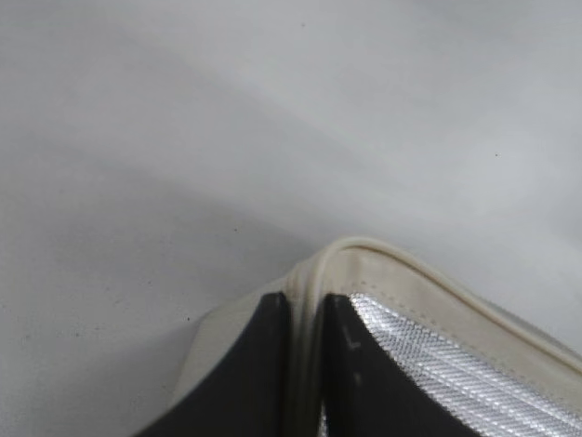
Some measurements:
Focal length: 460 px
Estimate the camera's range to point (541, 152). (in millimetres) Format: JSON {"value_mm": 350}
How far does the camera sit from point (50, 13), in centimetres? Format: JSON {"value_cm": 27.1}
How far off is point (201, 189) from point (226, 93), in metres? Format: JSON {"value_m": 0.067}
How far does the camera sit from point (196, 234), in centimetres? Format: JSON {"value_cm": 26.2}
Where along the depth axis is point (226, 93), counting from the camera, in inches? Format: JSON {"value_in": 11.4}
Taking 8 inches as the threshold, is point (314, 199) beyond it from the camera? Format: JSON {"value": true}
